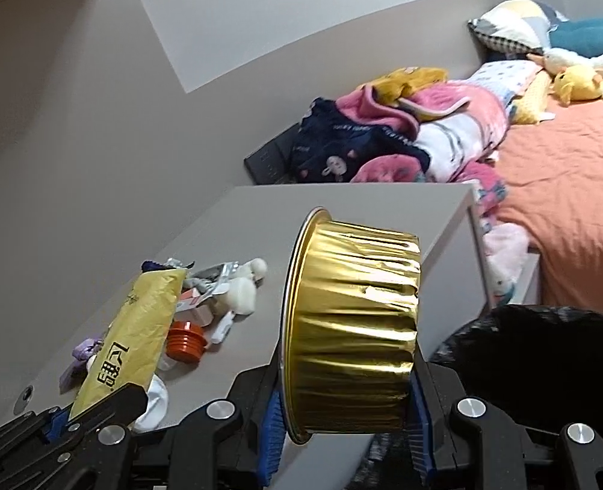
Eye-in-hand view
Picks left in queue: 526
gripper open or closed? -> It's partly open, with its fingers apart on either side of an object.
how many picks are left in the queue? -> 526 picks
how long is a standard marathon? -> A marathon is about 42.2 km long.
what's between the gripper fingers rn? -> A gold foil cup
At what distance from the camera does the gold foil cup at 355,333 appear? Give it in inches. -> 3.6 in.
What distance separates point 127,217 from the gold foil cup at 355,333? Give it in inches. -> 24.4 in.
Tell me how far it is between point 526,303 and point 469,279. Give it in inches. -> 12.8 in.
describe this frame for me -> A gripper holds a crinkled gold foil cup in front of a pale tabletop with small clutter and a yellow packet, next to a black bag-like opening, with piled clothes and an orange-covered bed behind.
